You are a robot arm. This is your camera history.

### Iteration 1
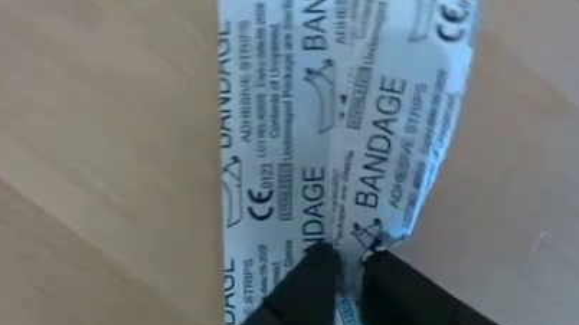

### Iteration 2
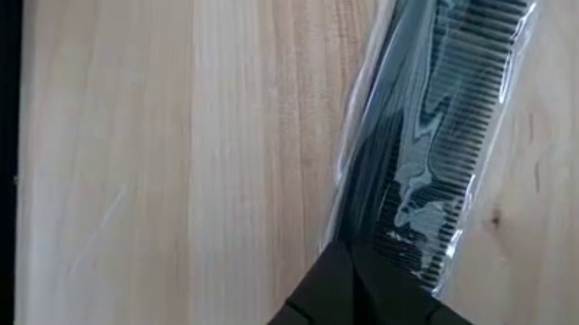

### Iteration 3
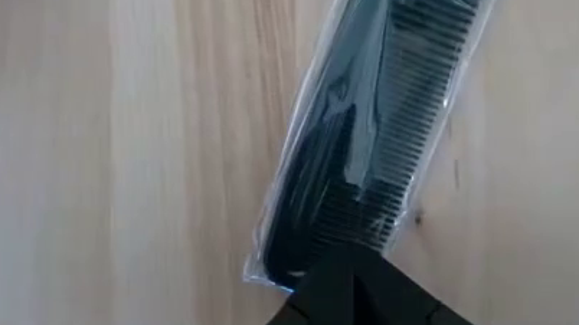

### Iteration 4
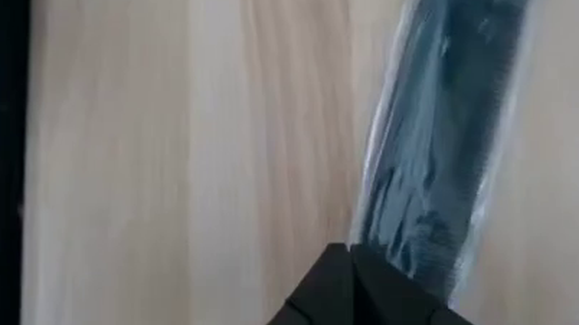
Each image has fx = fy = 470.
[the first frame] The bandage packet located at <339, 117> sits 92 millimeters from the camera.
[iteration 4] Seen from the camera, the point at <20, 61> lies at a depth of 141 millimeters.
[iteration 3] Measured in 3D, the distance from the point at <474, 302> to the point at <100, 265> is 88 millimeters.
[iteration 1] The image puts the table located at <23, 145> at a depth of 105 millimeters.
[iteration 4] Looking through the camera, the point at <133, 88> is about 137 millimeters away.
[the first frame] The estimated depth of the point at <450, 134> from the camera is 91 millimeters.
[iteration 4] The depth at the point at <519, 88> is 128 millimeters.
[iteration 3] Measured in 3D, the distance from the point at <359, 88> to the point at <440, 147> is 23 millimeters.
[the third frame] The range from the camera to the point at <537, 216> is 105 millimeters.
